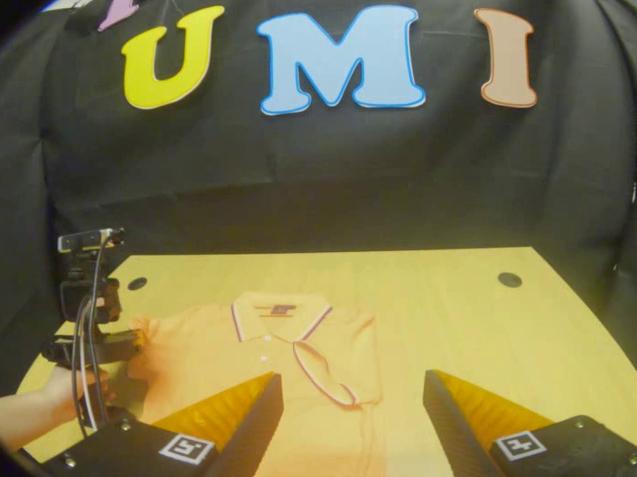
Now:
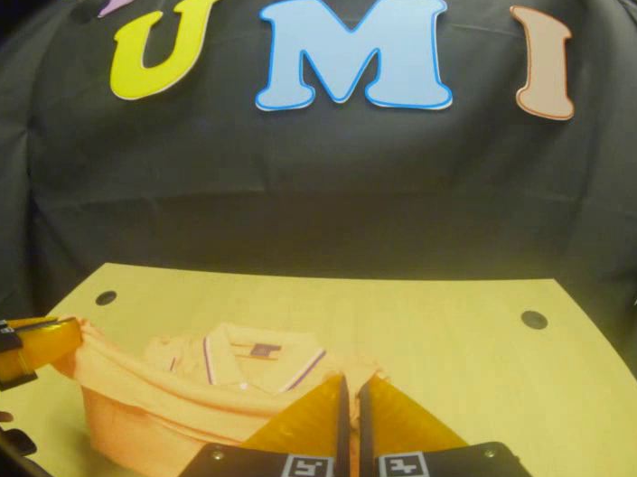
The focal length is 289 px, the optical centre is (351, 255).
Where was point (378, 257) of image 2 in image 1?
[372, 233]
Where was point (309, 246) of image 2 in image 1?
[314, 226]
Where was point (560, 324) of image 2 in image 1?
[534, 283]
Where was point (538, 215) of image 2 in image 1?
[510, 191]
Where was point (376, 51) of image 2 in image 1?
[359, 60]
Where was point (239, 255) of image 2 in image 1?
[254, 238]
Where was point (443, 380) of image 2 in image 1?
[430, 326]
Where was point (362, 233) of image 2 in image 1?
[358, 213]
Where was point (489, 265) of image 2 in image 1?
[470, 236]
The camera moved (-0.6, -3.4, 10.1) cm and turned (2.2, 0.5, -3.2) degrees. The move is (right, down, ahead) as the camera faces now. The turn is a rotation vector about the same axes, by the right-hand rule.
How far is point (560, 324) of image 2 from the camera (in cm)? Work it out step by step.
In image 1: (534, 283)
Lens distortion: too large to triangulate
Estimated depth: about 41.1 cm
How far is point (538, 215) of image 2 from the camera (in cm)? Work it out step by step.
In image 1: (510, 191)
Lens distortion: too large to triangulate
Estimated depth: about 49.6 cm
